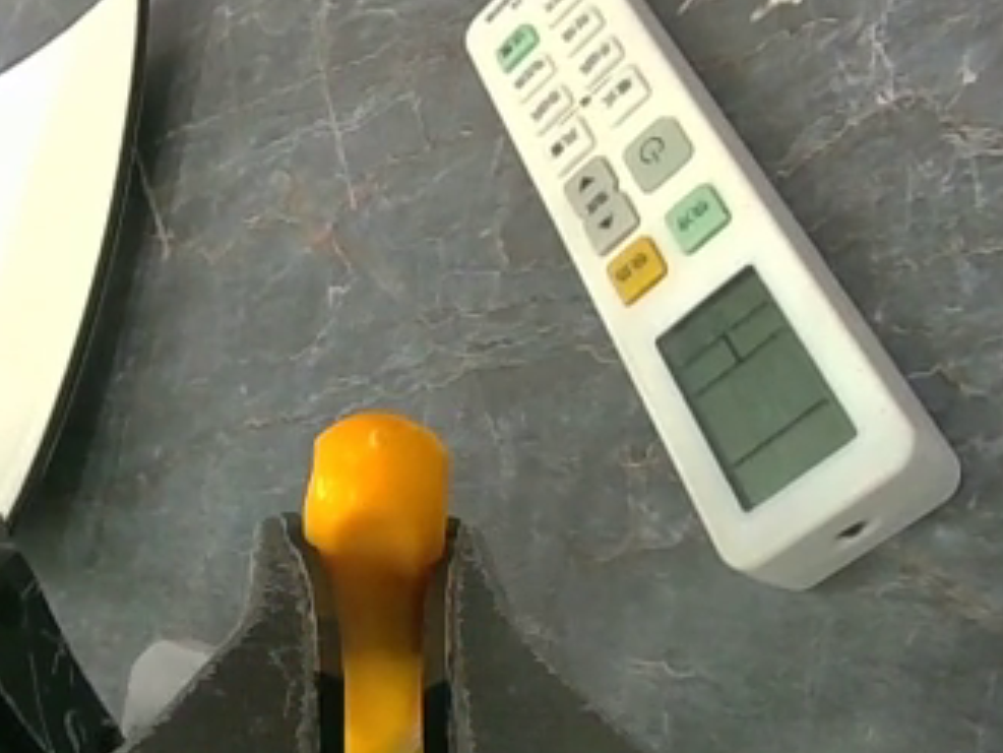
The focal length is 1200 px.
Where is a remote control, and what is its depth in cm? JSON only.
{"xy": [800, 440], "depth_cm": 18.2}
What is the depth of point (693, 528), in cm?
21.2
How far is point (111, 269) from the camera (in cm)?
40.1
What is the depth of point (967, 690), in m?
0.17
